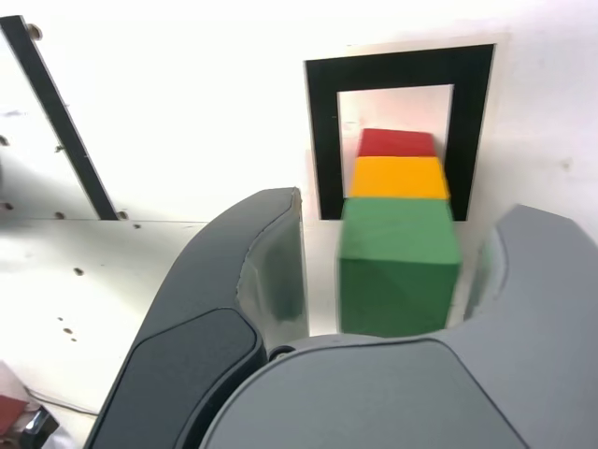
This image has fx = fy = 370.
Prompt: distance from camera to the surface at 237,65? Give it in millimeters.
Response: About 211mm from the camera.

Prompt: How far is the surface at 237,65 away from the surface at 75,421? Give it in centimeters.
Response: Looks like 61.6cm.

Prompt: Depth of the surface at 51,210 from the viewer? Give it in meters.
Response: I'd say 0.311m.

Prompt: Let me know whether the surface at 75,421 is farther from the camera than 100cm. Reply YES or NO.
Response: NO.

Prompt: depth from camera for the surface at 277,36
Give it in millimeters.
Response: 198mm.

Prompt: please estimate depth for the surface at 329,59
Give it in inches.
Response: Around 7.8in.

